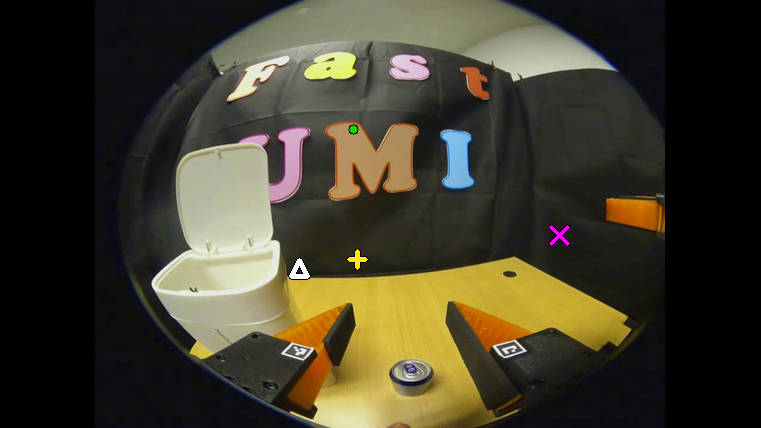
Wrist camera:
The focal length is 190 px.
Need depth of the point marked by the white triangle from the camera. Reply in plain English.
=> Maybe 661 mm.
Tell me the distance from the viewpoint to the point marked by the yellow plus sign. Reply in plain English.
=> Somewhere near 679 mm.
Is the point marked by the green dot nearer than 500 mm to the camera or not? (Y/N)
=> N.
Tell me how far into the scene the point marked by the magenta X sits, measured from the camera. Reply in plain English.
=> Close to 495 mm.
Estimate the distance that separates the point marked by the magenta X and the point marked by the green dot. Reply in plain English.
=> Straight line: 933 mm.
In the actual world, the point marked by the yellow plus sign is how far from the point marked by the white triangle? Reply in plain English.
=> That's roughly 240 mm.
